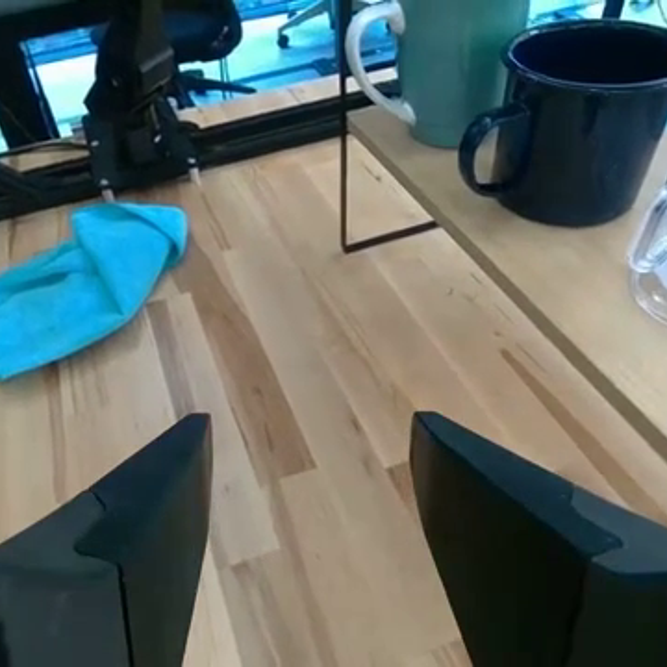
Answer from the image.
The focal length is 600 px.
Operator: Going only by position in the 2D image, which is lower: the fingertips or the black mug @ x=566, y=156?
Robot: the fingertips
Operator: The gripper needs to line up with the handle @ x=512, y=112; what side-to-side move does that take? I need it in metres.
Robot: right by 0.131
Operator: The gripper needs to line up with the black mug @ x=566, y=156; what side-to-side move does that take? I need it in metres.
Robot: right by 0.162
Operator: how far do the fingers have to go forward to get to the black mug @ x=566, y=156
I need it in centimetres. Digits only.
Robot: 25.7
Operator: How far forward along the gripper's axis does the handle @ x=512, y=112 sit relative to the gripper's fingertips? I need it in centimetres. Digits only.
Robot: 26.5
